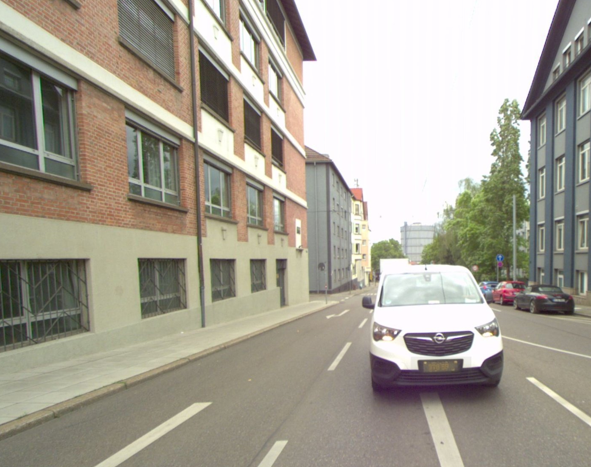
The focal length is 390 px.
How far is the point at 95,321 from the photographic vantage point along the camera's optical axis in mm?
9532

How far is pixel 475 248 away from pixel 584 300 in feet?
93.0

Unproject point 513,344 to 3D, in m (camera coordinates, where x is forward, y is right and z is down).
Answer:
(8.08, 5.18, 2.62)

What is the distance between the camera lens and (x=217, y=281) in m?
15.4

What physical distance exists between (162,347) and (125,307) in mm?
1341

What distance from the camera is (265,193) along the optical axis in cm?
2104

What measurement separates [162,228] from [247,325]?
4.86m

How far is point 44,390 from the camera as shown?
698 cm

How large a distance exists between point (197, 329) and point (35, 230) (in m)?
6.14

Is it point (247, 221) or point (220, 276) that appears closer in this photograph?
point (220, 276)

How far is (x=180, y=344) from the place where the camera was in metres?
11.1

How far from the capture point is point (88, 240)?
962 centimetres

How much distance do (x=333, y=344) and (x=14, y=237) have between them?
6.67 meters

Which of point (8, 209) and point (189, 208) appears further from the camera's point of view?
point (189, 208)

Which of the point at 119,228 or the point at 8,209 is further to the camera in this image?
the point at 119,228

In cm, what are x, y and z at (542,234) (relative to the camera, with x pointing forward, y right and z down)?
(2474, 1778, -14)

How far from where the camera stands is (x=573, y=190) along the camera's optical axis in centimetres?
1940

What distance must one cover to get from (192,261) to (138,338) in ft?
11.1

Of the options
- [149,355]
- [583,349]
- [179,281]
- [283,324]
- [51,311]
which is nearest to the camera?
[583,349]

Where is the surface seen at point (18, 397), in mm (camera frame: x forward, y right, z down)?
(6645, -3930, 2476)

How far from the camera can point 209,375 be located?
7.79 m

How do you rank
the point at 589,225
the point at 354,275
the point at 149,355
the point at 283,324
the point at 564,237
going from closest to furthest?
the point at 149,355 < the point at 283,324 < the point at 589,225 < the point at 564,237 < the point at 354,275

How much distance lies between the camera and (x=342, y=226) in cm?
4887
